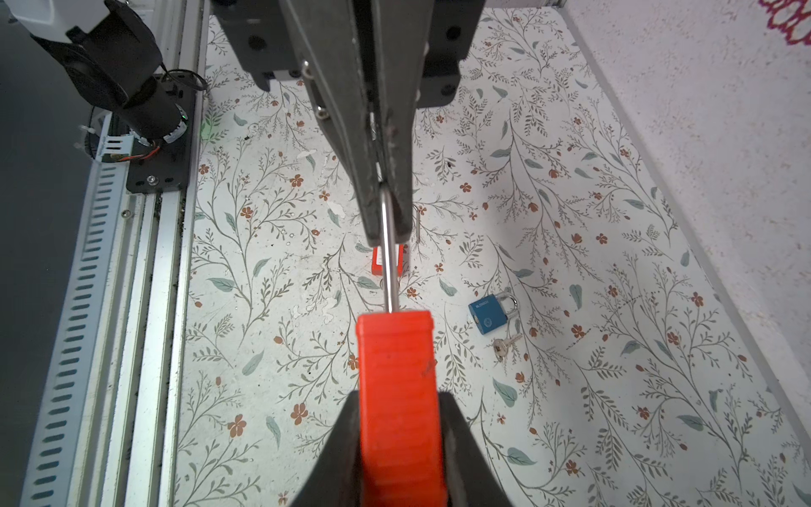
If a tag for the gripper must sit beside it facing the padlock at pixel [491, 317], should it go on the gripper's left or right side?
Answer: Right
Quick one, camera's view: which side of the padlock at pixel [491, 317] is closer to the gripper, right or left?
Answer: Left
